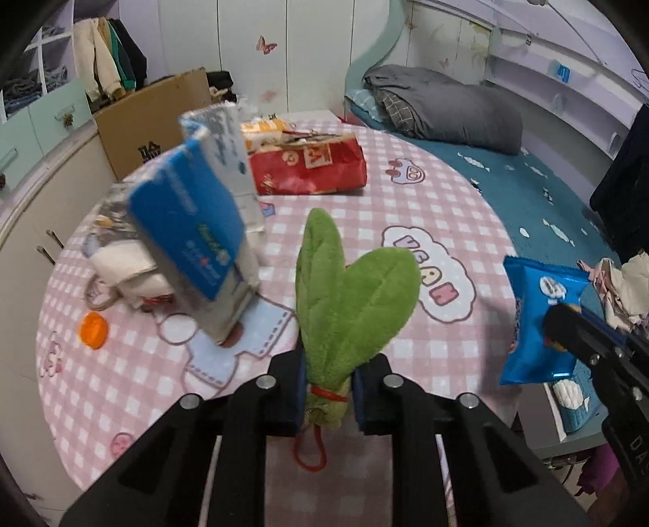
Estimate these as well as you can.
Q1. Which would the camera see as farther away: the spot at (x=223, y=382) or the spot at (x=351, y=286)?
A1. the spot at (x=223, y=382)

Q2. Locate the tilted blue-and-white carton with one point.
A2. (x=195, y=231)

